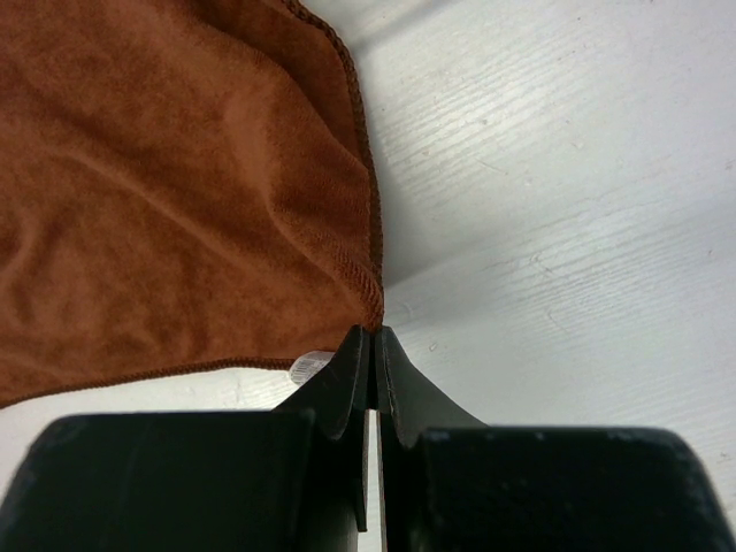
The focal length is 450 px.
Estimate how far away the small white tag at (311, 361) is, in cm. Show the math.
True size ~ 2.1 cm
Opposite edges: (291, 380), (322, 352)
Apparent size = sqrt((322 - 291)**2 + (380 - 352)**2) = 42 px
Distance = focal length * true size / apparent size = 450 * 2.1 / 42 = 22.5 cm
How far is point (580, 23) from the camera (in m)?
0.176
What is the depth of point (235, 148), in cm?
20.9
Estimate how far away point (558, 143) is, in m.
0.187
